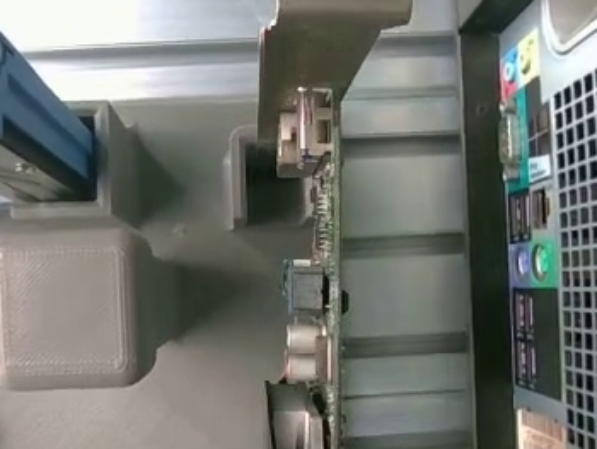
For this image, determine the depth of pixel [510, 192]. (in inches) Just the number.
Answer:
10.0
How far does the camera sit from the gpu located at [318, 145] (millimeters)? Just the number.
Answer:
143
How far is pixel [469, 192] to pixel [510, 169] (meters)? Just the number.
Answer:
0.017
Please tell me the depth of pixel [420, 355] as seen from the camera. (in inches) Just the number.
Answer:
10.6
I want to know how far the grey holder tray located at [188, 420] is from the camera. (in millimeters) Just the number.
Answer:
254
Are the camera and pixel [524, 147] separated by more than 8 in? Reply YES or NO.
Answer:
YES
